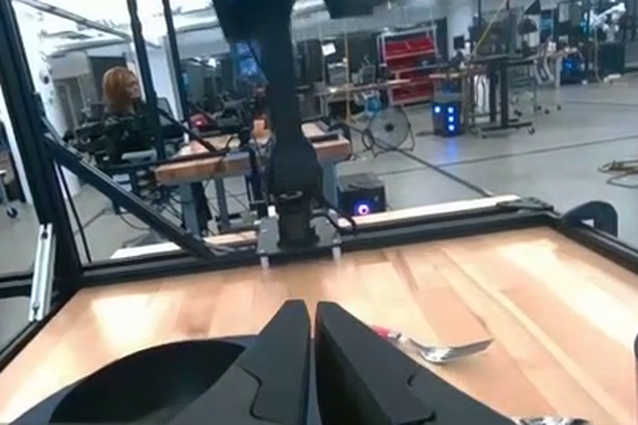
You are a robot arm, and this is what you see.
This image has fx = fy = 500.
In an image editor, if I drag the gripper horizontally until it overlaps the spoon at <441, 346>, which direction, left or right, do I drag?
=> Right
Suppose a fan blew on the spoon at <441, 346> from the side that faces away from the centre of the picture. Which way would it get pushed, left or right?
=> Left
